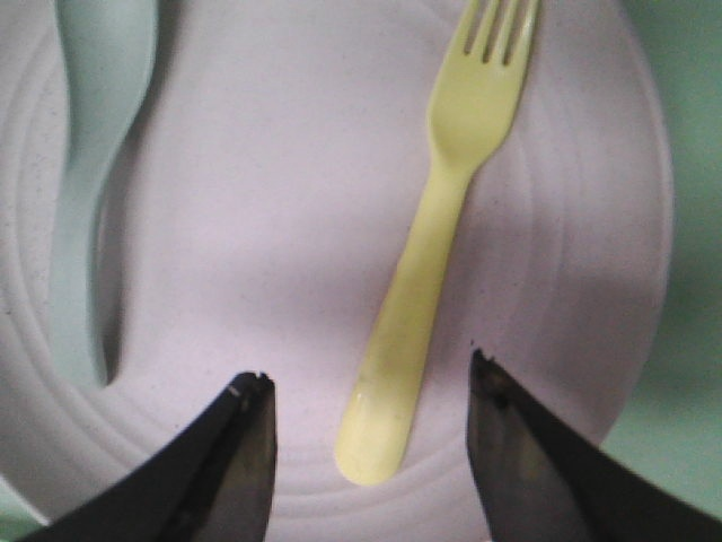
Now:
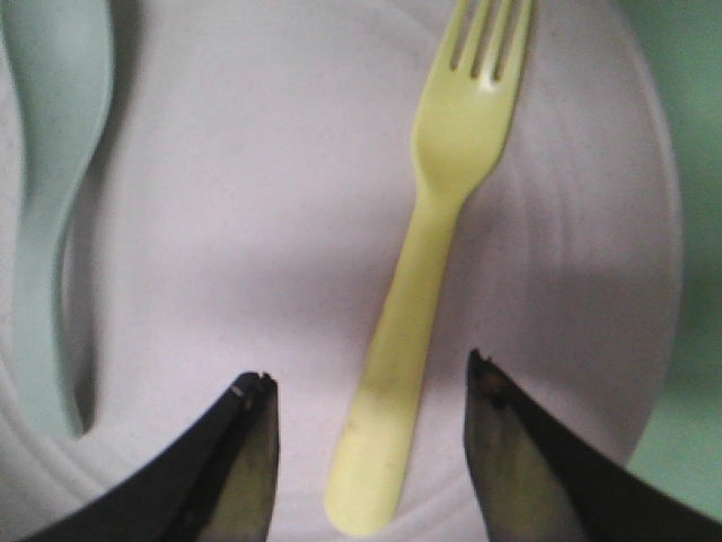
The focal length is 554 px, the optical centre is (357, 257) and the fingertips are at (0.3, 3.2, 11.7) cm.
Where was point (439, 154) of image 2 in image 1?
[451, 128]
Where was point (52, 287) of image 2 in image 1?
[88, 242]
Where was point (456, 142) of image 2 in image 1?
[467, 119]
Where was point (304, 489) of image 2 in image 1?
[314, 441]
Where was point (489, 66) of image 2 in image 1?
[499, 51]
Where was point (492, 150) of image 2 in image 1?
[500, 128]
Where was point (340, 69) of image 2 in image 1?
[362, 52]
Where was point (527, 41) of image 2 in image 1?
[535, 29]
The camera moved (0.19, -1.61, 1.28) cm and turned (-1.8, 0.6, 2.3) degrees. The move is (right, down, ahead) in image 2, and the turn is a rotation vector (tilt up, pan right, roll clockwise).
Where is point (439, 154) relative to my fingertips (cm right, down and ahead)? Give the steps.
Match in image 1: (451, 128)
Lens distortion: small
Corrected for the turn = (451, 128) rotated by (1.8, -0.6, -2.3) degrees = (440, 106)
Shift in y = 106 − 154 = -48 px
Pixels from centre = 106 − 257 = -151 px
Depth = (focal length × move down − pixels from centre × move ahead) ÷ shift = (554 × (-1.61) − (-151) × 1.28) ÷ (-48) = (-891.94 − (-193.28)) ÷ (-48) = -698.66 ÷ (-48) = 14.6 cm
Right of the camera = (x − centre x) × depth ÷ focal length = (439 − 357) × 14.6 ÷ 554 = 2.2 cm
Down from the camera = (y − centre y) × depth ÷ focal length = (154 − 257) × 14.6 ÷ 554 = -2.7 cm
From the fingertips = (right, down, depth) − fingertips = (2.2, -2.7, 14.6) − (0.3, 3.2, 11.7) = (1.9, -5.9, 2.9) cm
Between the fingers? no
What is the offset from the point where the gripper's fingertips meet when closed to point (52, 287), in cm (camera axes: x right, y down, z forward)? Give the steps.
Match in image 1: (88, 242)
Lens distortion: small
Corrected for the turn = (88, 242) rotated by (1.8, -0.6, -2.3) degrees = (80, 235)
Shift in y = 235 − 287 = -52 px
Pixels from centre = 235 − 257 = -22 px
Depth = (focal length × move down − pixels from centre × move ahead) ÷ shift = (554 × (-1.61) − (-22) × 1.28) ÷ (-52) = (-891.94 − (-28.16)) ÷ (-52) = -863.78 ÷ (-52) = 16.6 cm
Right of the camera = (x − centre x) × depth ÷ focal length = (52 − 357) × 16.6 ÷ 554 = -9.1 cm
Down from the camera = (y − centre y) × depth ÷ focal length = (287 − 257) × 16.6 ÷ 554 = 0.9 cm
From the fingertips = (right, down, depth) − fingertips = (-9.1, 0.9, 16.6) − (0.3, 3.2, 11.7) = (-9.4, -2.3, 4.9) cm
Between the fingers? no
